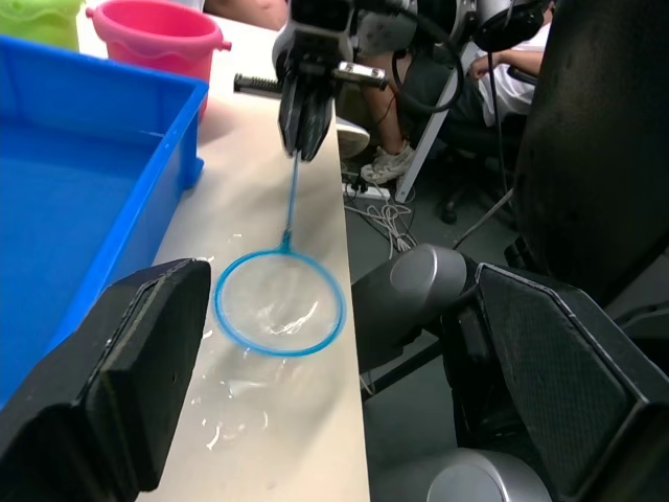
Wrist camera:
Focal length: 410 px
Input: Tell me the distance from the camera to pixel <316, 83>.
1: 23.6 inches 2: 12.3 inches
Output: 2
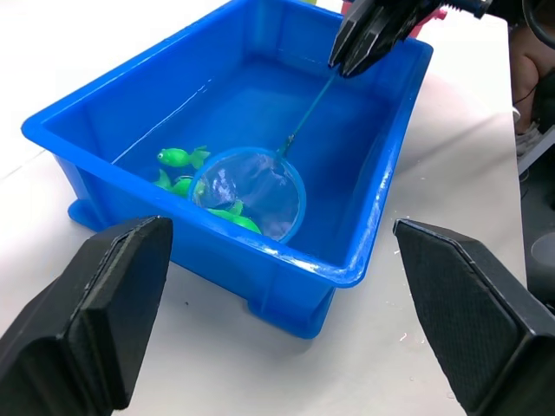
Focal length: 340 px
Input: Tell me the distance from the camera to pixel <226, 200>.
1: 2.3 inches 2: 5.7 inches 3: 3.6 inches 4: 8.9 inches
Output: 4
